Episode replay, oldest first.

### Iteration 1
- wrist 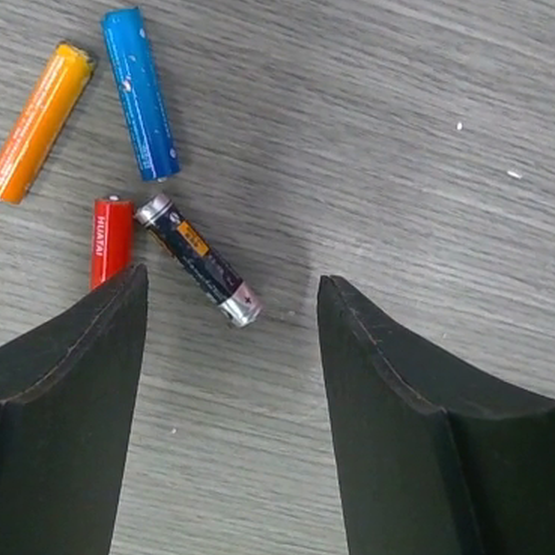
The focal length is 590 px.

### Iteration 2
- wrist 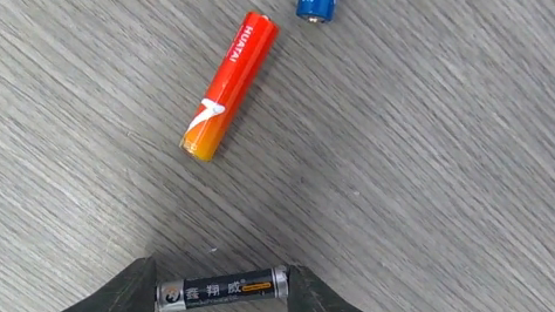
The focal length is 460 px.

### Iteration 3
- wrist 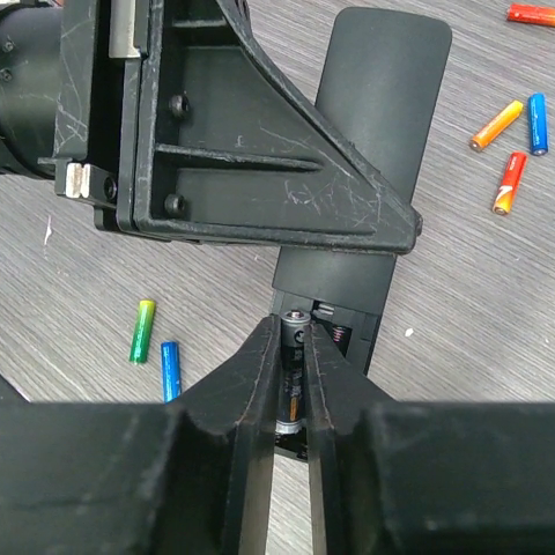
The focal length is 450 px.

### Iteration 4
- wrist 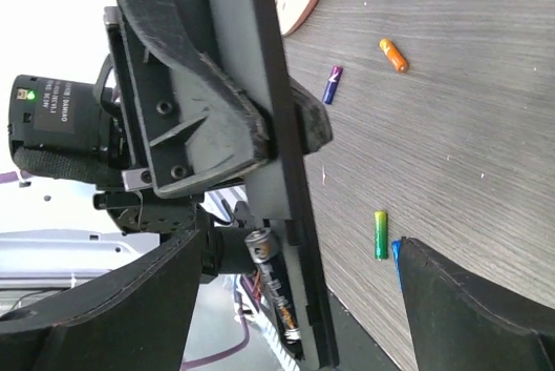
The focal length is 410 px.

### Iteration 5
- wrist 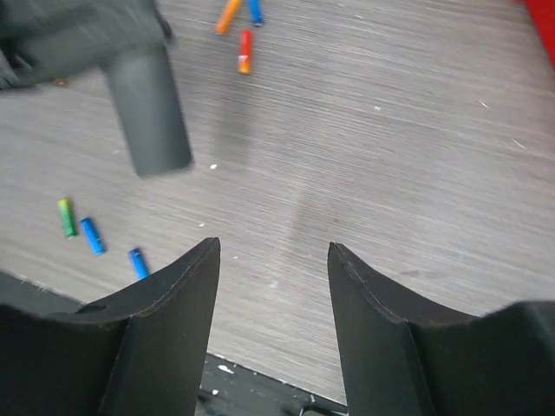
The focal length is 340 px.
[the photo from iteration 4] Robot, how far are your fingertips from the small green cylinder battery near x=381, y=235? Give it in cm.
22.5
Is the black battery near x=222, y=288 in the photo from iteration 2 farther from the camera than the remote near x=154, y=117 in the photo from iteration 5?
Nope.
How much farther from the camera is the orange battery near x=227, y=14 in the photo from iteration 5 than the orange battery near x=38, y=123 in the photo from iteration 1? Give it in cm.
18.9
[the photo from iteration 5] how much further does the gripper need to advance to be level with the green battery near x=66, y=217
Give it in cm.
14.5
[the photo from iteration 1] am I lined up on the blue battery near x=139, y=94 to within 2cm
Nope.
